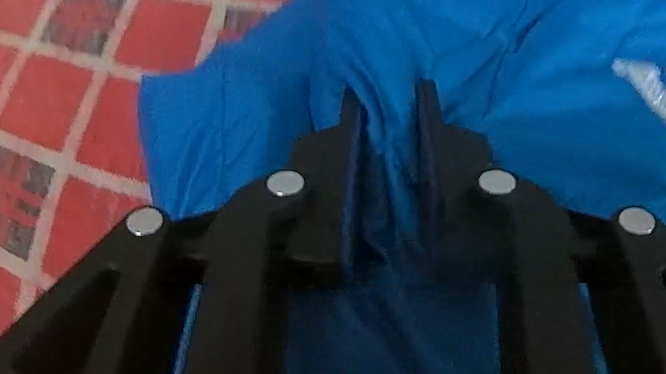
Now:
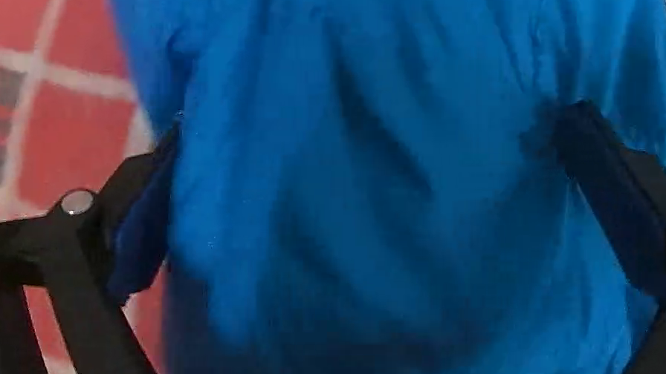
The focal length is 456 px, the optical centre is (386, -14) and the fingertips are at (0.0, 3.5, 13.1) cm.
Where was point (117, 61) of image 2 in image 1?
[140, 168]
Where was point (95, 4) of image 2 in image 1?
[120, 117]
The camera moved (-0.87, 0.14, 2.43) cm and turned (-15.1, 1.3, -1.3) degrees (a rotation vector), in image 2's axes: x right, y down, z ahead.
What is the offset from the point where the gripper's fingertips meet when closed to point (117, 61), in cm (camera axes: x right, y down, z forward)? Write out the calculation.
Match in image 1: (140, 168)
Lens distortion: too large to triangulate
Depth ≈ 13.6 cm
Right of the camera ≈ -9.3 cm
Down from the camera ≈ 2.6 cm
Offset = (right, down, depth) - fingertips = (-9.3, 2.6, 13.6) - (0.0, 3.5, 13.1) = (-9.3, -0.9, 0.5) cm
Between the fingers? no
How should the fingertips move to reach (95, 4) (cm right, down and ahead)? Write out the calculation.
Match in image 1: (120, 117)
Lens distortion: too large to triangulate
Depth ≈ 14.4 cm
Right of the camera ≈ -10.8 cm
Down from the camera ≈ 0.7 cm
Offset = (right, down, depth) - fingertips = (-10.8, 0.7, 14.4) - (0.0, 3.5, 13.1) = (-10.8, -2.8, 1.3) cm
Between the fingers? no
